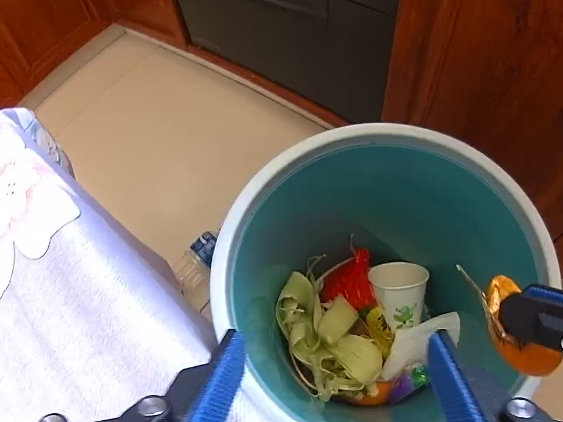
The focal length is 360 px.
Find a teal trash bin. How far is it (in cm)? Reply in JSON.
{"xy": [417, 195], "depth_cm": 31.5}
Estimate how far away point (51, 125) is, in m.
0.847
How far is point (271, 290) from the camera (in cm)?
34.1
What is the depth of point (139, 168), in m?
0.778
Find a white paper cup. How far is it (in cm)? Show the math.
Position in the image: (397, 283)
Opposite edges: (394, 262), (415, 325)
Apparent span = √((415 - 394)² + (325 - 262)²) = 66 px
Real span ≈ 7.6 cm
Distance = focal length × real span / apparent span = 360 × 7.6 / 66 = 41.5 cm
